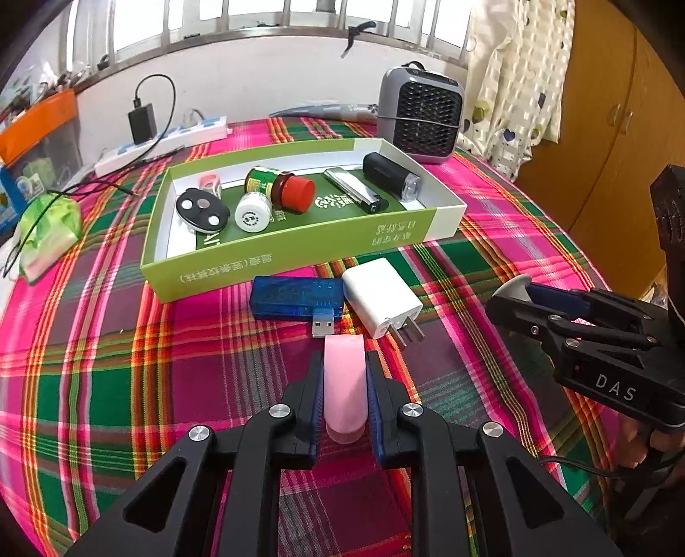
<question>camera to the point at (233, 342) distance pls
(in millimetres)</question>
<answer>That's 137 mm.</answer>
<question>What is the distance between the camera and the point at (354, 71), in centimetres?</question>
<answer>Close to 49.9 cm.</answer>
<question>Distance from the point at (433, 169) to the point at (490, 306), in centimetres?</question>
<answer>Close to 24.8 cm.</answer>
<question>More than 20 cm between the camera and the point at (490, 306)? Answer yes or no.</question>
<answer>no</answer>
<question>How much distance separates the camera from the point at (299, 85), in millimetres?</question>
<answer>The point at (299, 85) sits about 489 mm away.</answer>
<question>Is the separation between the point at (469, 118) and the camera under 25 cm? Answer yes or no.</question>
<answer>no</answer>
